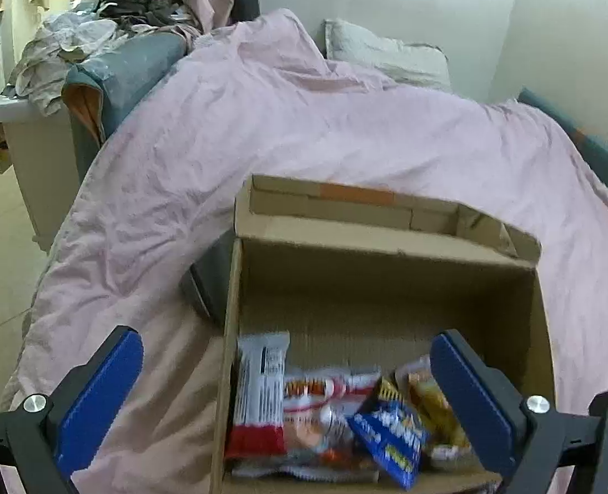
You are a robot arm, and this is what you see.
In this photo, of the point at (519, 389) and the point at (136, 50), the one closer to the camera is the point at (519, 389).
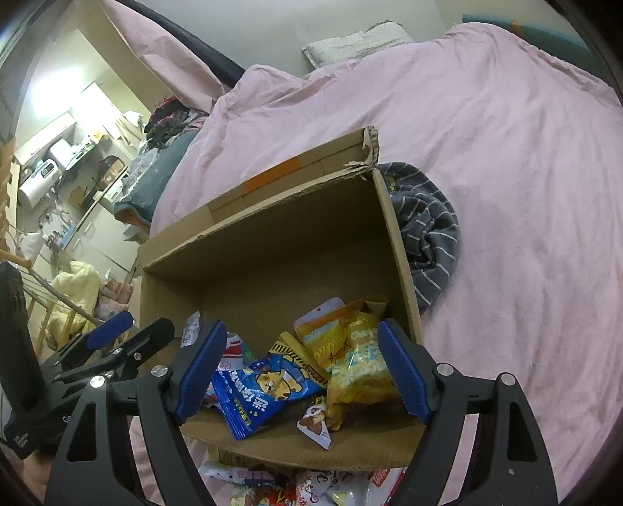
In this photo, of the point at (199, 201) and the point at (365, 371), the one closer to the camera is the point at (365, 371).
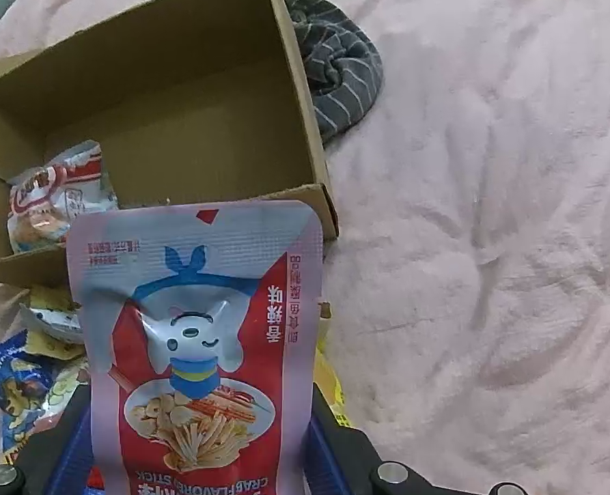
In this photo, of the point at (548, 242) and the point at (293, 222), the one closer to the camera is the point at (293, 222).
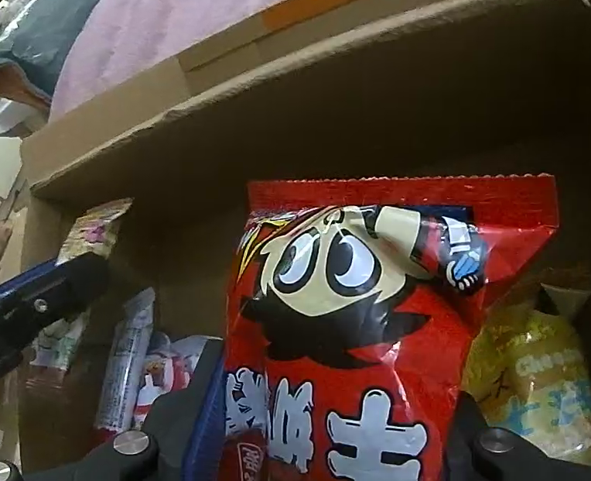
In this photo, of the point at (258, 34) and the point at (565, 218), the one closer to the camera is the point at (565, 218).
